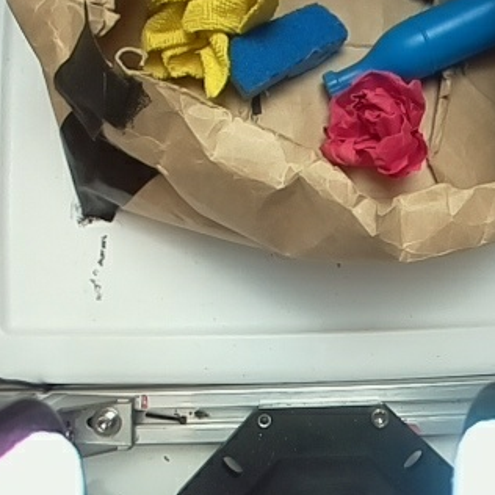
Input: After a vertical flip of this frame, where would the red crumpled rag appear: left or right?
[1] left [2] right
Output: [2] right
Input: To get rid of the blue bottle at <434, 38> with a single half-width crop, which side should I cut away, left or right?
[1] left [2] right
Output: [2] right
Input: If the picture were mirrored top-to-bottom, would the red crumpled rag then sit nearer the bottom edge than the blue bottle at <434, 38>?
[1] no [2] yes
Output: [1] no
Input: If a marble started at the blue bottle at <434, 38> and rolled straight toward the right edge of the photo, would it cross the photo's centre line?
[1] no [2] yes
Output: [1] no
